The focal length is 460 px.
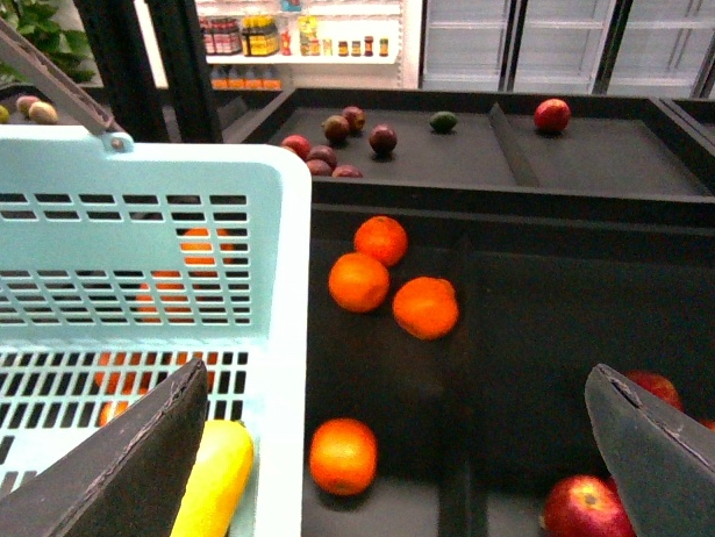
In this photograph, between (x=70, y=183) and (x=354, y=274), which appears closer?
(x=70, y=183)

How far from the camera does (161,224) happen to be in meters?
0.337

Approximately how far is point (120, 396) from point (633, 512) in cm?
40.0

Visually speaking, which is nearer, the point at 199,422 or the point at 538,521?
the point at 199,422

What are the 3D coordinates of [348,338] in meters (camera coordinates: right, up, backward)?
(-0.012, -0.089, -0.585)

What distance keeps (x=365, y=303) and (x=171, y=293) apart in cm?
29.6

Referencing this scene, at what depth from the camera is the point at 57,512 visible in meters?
0.060

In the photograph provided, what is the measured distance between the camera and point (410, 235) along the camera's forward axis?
84.2cm

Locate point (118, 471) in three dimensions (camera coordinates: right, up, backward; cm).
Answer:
(-3.6, -3.0, -6.8)

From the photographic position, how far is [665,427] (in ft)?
0.254

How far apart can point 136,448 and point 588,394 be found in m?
0.091

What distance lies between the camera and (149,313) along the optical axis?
1.338 feet

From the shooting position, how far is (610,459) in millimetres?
91

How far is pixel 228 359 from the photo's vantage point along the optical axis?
42.3 cm

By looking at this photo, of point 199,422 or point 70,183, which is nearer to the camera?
point 199,422

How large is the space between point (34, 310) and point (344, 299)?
0.331m

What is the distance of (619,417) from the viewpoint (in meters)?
0.088
